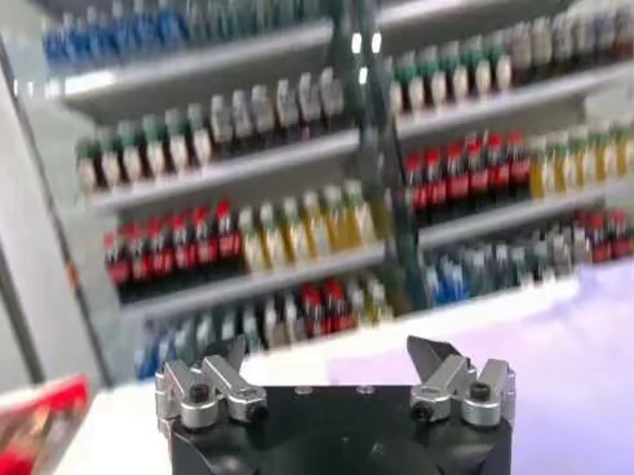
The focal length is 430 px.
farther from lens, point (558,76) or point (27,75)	point (558,76)
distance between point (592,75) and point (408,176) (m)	0.67
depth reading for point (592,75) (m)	1.39
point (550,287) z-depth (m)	0.56
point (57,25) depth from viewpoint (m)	1.43
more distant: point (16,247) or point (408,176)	point (16,247)
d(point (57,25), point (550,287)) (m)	1.68
